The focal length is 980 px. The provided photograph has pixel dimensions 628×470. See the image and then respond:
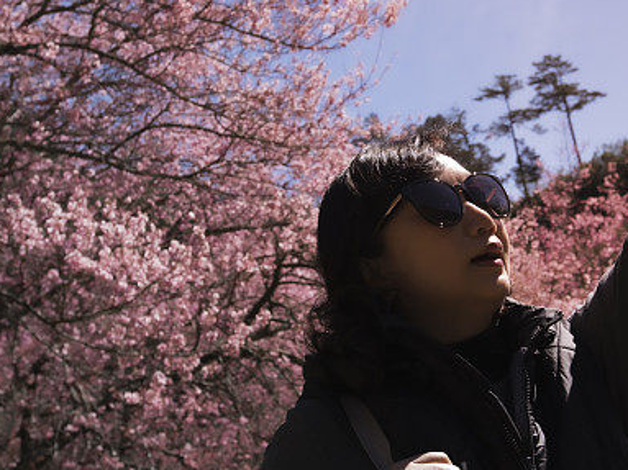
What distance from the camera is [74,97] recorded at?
235 inches

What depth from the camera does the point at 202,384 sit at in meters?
5.71

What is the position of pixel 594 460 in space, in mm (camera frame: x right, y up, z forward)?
(359, -290, 1239)

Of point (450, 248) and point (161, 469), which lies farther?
point (161, 469)

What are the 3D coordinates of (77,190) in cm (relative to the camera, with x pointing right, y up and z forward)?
(-126, 24, 544)

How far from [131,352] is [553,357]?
4.04 m

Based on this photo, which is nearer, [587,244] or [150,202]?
[150,202]

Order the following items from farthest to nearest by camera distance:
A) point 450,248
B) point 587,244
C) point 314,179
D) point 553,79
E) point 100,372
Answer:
point 553,79 > point 587,244 > point 314,179 > point 100,372 > point 450,248

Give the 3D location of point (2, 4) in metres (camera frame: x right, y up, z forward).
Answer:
(-1.83, 1.37, 5.95)

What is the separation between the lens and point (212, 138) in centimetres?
670

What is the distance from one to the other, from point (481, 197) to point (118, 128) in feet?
17.0

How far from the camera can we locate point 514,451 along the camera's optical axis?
125 centimetres

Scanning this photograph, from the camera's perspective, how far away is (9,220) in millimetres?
5352

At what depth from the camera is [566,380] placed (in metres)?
1.33

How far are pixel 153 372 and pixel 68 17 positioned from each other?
2.91 metres

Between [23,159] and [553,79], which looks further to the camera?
[553,79]

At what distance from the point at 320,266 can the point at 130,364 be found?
3372 mm

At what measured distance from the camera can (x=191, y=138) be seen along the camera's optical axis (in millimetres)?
7159

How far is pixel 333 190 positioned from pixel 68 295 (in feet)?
14.9

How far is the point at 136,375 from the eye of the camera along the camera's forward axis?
544cm

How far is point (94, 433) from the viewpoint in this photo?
5556mm

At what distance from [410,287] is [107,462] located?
4.27 meters

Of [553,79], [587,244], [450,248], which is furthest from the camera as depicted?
[553,79]
